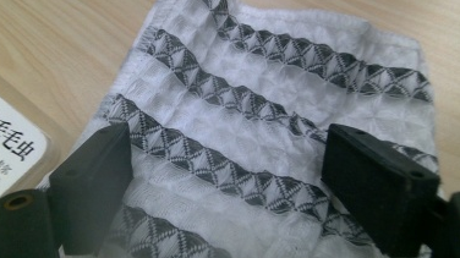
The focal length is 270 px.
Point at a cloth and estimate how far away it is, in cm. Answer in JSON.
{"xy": [241, 76], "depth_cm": 11.9}
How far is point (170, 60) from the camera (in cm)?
10.4
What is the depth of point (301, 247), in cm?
8.1
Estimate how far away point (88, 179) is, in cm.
6.3
